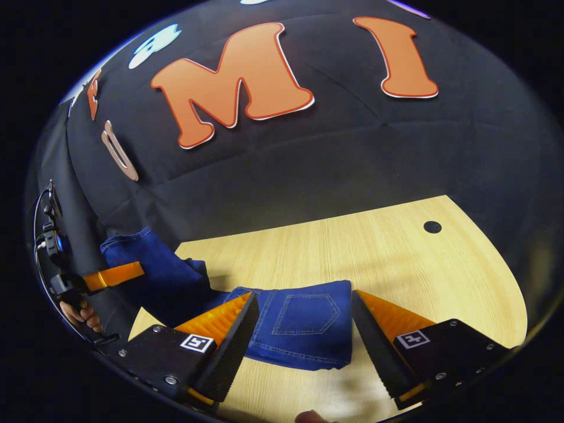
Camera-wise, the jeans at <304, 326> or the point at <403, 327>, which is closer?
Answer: point at <403, 327>
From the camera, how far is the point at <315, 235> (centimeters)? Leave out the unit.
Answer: 55.2
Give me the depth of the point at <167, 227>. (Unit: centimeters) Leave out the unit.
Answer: 71.3
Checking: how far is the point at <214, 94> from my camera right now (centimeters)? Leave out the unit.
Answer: 34.3
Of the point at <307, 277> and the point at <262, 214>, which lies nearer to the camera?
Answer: point at <307, 277>
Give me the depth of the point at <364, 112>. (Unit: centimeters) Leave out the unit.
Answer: 33.9
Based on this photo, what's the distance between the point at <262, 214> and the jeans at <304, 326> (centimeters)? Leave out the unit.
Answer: 40.4
